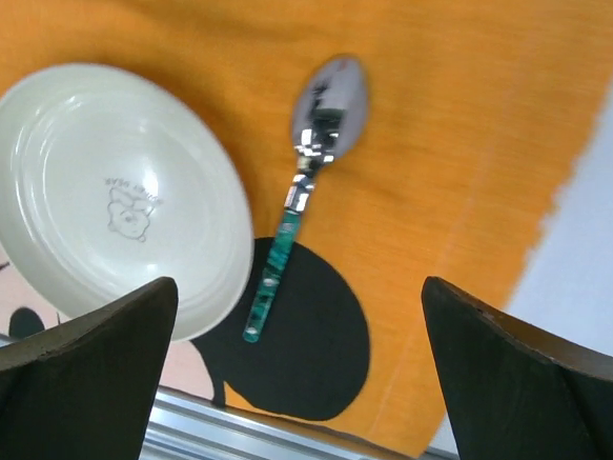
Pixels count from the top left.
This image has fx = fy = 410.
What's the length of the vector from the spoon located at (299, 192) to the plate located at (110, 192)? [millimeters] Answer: 136mm
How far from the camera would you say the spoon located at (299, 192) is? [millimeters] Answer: 260mm
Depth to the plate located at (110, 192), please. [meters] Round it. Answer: 0.29m
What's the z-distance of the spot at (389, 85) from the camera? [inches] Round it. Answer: 9in
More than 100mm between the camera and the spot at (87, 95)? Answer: Yep
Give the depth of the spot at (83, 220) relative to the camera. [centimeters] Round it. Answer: 31cm
